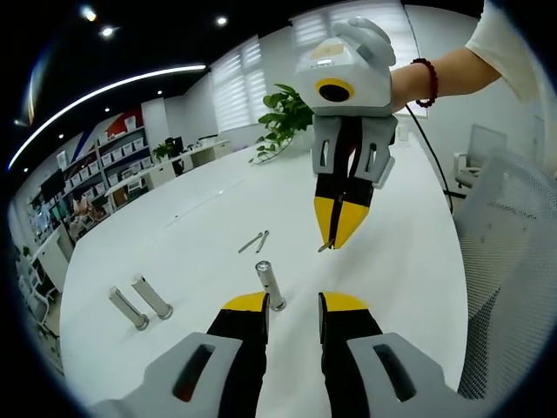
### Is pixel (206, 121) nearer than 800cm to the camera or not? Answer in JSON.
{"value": true}

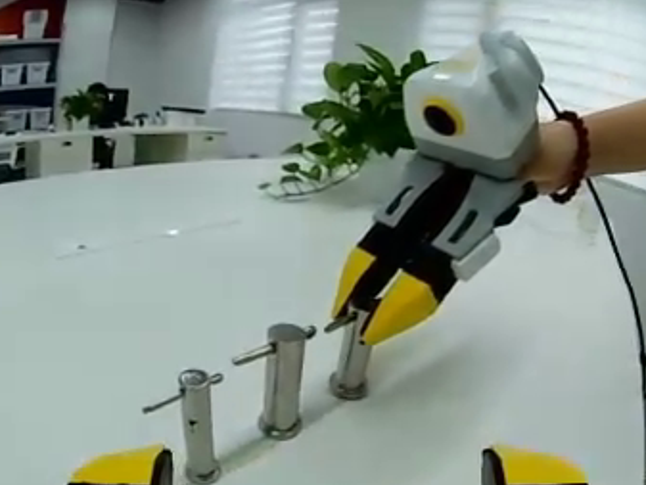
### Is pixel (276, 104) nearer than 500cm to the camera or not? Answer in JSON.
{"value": true}

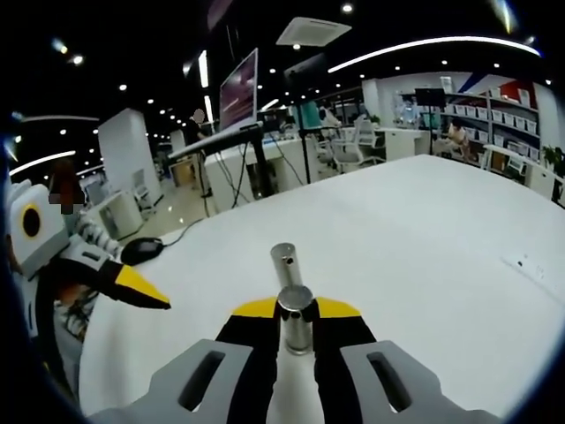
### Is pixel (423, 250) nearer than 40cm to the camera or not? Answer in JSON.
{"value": true}

